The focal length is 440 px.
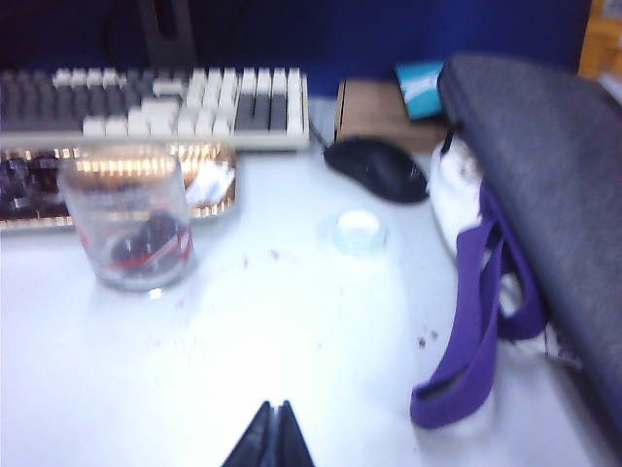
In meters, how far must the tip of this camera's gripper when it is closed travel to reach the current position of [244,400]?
0.182

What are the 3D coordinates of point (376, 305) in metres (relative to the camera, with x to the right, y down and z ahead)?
(0.045, 0.054, 0.328)

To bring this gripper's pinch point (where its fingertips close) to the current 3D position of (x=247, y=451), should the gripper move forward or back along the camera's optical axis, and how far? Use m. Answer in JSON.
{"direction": "back", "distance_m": 0.018}

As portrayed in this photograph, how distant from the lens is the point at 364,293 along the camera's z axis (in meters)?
0.337

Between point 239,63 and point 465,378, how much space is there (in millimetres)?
556

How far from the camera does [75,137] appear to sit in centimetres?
47.6

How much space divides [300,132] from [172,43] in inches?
9.69

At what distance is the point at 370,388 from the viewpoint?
0.271 m

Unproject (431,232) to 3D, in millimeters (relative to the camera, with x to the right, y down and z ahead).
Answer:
(105, 0, 403)

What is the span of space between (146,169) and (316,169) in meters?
0.211

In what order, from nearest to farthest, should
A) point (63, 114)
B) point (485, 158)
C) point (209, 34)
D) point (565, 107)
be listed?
1. point (485, 158)
2. point (565, 107)
3. point (63, 114)
4. point (209, 34)

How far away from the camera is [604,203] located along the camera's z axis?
29.6 cm

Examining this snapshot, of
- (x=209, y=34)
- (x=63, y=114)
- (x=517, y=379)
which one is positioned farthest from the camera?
(x=209, y=34)

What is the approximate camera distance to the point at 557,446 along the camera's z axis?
24.4 cm

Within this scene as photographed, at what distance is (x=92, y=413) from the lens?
0.255 metres

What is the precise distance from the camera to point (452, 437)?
0.811 feet

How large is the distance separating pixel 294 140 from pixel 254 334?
257 millimetres

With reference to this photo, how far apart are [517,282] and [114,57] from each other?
63.0cm

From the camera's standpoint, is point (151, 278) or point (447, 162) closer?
point (151, 278)

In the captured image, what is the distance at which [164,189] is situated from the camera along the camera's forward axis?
0.298 meters

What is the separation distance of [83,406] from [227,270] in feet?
0.444

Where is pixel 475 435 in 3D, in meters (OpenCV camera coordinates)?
(0.089, 0.114, 0.248)

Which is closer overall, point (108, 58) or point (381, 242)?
point (381, 242)

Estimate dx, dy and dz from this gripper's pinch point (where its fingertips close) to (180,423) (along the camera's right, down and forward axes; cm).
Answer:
(-6.8, 7.1, 15.5)

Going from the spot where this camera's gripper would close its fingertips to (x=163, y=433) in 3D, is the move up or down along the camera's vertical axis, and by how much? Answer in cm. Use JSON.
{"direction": "down", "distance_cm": 7.4}

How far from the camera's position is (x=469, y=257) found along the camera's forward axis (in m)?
0.307

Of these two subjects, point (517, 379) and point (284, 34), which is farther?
point (284, 34)
